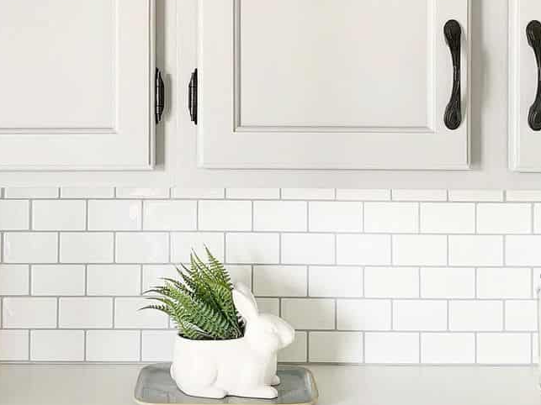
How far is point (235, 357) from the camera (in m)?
1.315
